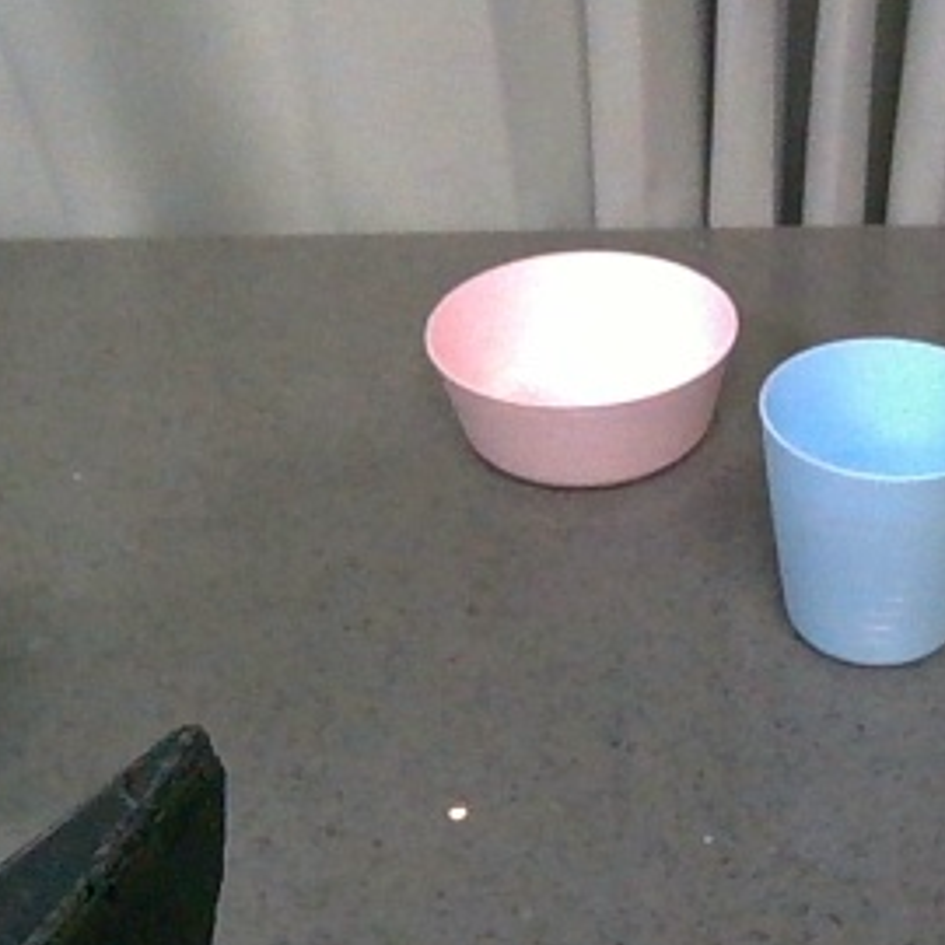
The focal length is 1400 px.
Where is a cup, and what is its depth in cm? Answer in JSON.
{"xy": [883, 428], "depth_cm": 45.6}
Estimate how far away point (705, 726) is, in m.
0.41
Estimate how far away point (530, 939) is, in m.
0.35
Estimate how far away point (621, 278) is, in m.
0.58
